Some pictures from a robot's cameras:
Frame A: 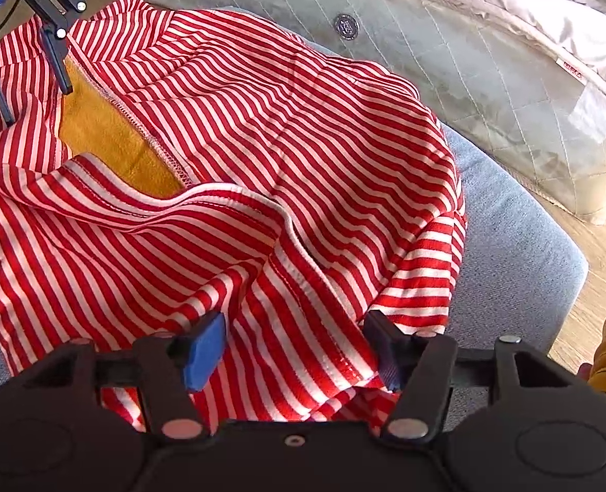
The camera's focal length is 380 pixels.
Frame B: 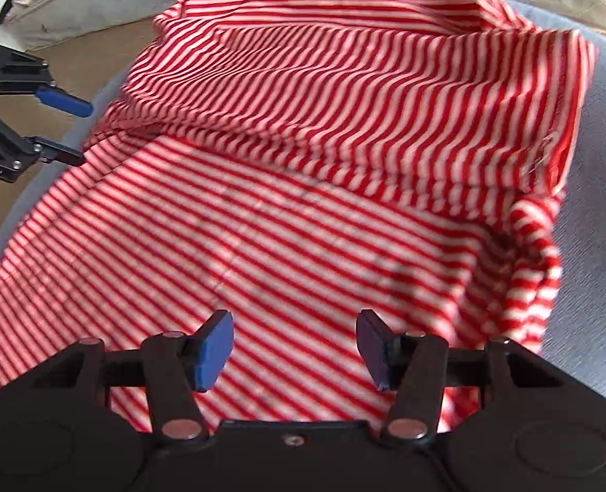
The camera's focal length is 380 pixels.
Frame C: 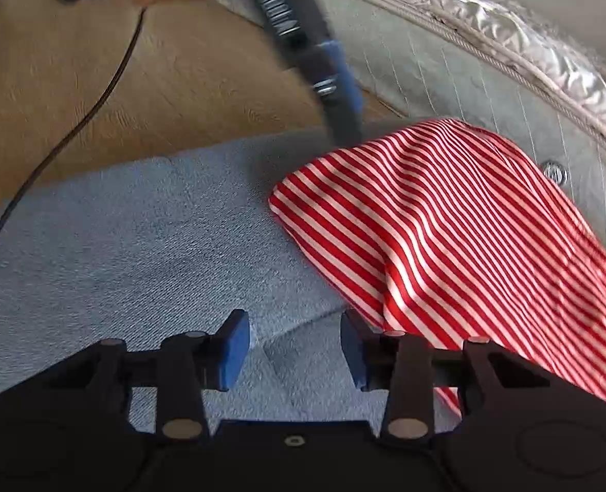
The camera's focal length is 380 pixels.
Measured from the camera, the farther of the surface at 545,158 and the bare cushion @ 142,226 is the surface at 545,158.
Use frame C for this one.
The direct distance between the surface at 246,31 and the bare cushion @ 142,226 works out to 75.5 cm.
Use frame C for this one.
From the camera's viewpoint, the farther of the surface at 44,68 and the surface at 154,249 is the surface at 44,68.
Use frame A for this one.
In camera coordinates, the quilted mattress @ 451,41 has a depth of 40.6 cm.
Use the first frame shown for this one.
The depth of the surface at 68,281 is 13.2 cm.
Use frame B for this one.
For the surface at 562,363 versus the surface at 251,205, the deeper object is the surface at 251,205.
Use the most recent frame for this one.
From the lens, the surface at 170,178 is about 24.4 cm away.
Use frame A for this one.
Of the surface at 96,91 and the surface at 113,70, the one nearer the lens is the surface at 96,91.
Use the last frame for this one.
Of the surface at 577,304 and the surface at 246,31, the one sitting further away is the surface at 246,31.
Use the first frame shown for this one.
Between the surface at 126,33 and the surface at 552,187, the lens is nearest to the surface at 126,33.
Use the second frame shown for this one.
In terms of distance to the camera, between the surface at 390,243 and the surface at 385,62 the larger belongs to the surface at 385,62.
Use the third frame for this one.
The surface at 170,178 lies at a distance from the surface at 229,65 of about 49.5 cm.
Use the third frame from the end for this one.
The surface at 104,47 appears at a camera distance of 31.8 cm.
